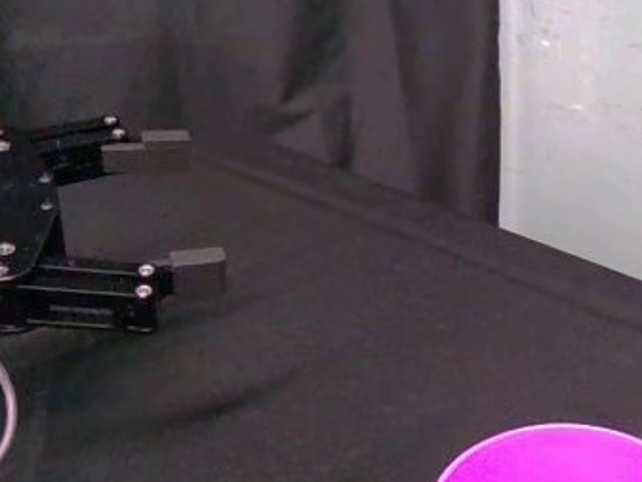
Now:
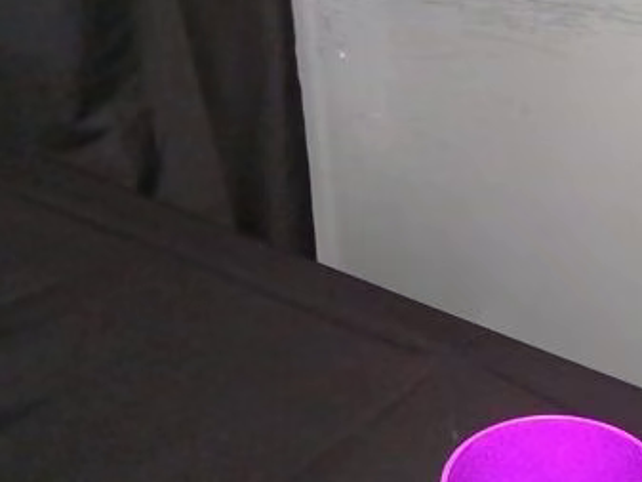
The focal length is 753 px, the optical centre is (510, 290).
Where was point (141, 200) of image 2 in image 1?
[355, 180]
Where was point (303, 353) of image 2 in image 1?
[567, 343]
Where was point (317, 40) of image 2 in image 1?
[519, 28]
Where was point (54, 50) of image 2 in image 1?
[267, 31]
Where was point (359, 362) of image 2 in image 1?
[633, 357]
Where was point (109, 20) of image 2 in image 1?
[320, 2]
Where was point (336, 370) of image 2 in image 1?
[610, 364]
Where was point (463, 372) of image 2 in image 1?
out of view
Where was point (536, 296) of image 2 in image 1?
out of view
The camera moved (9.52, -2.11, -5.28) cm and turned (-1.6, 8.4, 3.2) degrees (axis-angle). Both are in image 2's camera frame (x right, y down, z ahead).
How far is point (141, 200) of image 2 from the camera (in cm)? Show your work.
In image 1: (355, 180)
Lens distortion: small
With the camera's turn undone = (355, 180) rotated by (1.6, -8.4, -3.2) degrees = (228, 166)
Parallax in x = 228 − 141 = 87 px
Pixels from centre = 228 − 510 = -282 px
Depth = (focal length × move right − pixels from centre × move ahead) ÷ parallax = (753 × 9.52 − (-282) × (-5.28)) ÷ 87 = (7168.56 − 1488.96) ÷ 87 = 5679.6 ÷ 87 = 65.3 cm
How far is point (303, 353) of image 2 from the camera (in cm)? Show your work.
In image 1: (567, 343)
Lens distortion: small
With the camera's turn undone = (567, 343) rotated by (1.6, -8.4, -3.2) degrees = (459, 322)
Parallax in x = 459 − 303 = 156 px
Pixels from centre = 459 − 510 = -51 px
Depth = (focal length × move right − pixels from centre × move ahead) ÷ parallax = (753 × 9.52 − (-51) × (-5.28)) ÷ 156 = (7168.56 − 269.28) ÷ 156 = 6899.28 ÷ 156 = 44.2 cm
